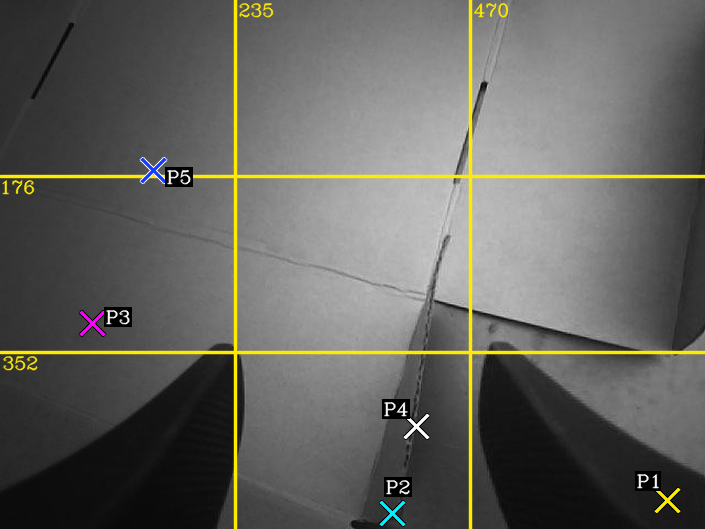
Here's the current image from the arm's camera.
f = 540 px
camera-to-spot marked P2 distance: 23.2 centimeters
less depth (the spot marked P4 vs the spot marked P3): the spot marked P4
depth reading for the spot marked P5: 31.5 centimeters
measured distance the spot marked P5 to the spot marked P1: 30.1 centimeters
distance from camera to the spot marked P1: 6.5 centimeters
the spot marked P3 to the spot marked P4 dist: 17.6 centimeters
